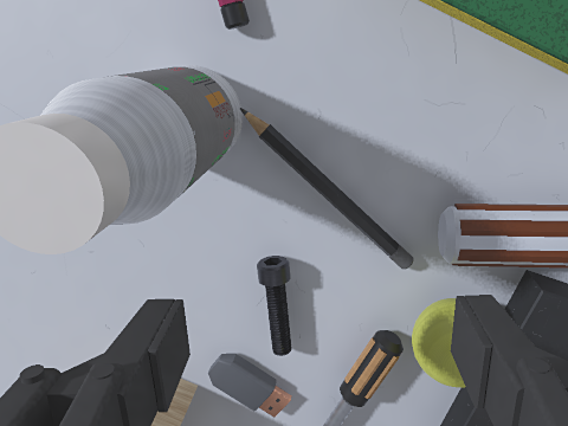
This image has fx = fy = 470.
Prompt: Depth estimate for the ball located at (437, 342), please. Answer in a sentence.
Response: That's 7.8 inches.

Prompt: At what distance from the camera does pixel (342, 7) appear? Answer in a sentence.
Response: I'd say 7.4 inches.

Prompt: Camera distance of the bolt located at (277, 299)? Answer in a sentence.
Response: The depth is 8.8 inches.

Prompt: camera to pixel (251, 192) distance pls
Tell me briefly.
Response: Somewhere near 8.7 inches.

